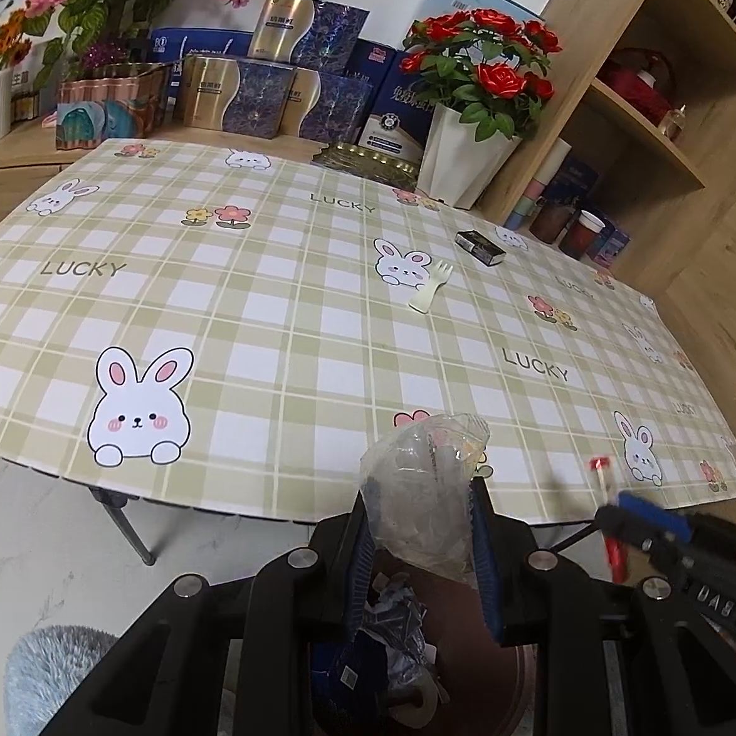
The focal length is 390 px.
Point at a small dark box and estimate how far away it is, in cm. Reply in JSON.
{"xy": [480, 247], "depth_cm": 50.3}
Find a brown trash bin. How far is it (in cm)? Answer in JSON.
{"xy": [474, 711], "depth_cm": 33.1}
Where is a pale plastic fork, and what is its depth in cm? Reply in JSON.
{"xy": [431, 288], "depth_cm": 40.3}
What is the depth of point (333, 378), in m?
0.277
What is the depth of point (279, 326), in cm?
28.6
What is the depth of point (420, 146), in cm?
78.8
